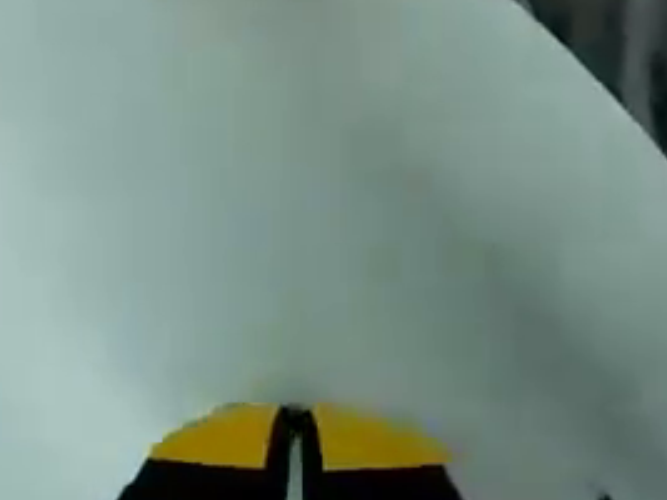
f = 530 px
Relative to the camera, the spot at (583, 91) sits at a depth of 6.0 in.
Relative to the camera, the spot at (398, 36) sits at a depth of 5.7 in.
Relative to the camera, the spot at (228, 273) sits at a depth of 5.1 in.
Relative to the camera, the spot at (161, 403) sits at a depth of 4.9 in.
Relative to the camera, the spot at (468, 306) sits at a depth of 5.4 in.
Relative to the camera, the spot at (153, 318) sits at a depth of 5.0 in.
